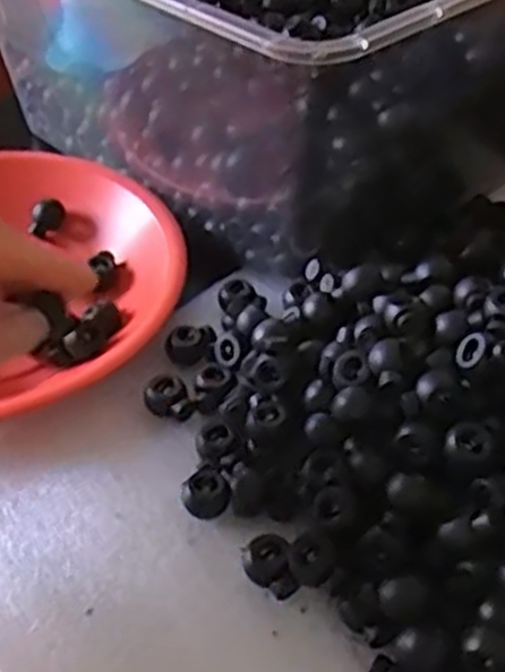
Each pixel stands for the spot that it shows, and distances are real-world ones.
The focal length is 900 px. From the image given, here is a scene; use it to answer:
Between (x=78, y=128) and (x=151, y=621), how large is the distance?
29.1 centimetres

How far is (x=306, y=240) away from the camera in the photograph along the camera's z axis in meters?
0.416

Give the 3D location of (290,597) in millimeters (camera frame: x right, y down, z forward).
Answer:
(14, 91, 326)

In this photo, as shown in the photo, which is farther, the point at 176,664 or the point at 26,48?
the point at 26,48

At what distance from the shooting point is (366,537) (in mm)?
316

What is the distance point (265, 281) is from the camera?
1.416ft

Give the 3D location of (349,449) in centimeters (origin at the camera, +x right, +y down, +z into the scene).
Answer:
(3.6, 4.1, 33.6)

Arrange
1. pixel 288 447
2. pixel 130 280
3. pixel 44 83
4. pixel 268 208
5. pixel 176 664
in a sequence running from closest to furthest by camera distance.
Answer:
pixel 176 664 → pixel 288 447 → pixel 268 208 → pixel 130 280 → pixel 44 83

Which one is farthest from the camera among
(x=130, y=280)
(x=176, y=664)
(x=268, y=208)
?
(x=130, y=280)

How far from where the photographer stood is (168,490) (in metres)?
0.356

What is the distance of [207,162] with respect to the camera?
430mm

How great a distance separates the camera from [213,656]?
1.032 ft

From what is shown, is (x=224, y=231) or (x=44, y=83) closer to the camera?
(x=224, y=231)

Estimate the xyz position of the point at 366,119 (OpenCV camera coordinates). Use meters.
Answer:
(0.051, -0.098, 0.401)

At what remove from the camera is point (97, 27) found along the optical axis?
500 mm

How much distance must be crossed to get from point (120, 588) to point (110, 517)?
0.030m

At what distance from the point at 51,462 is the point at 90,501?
0.090ft

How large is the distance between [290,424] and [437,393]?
0.197ft

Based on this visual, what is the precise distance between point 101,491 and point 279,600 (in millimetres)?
82

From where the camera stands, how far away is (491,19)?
43.4 centimetres

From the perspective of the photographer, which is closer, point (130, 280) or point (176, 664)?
point (176, 664)

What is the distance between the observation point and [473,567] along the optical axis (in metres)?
0.303

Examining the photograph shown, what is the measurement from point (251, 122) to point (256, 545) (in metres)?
0.194
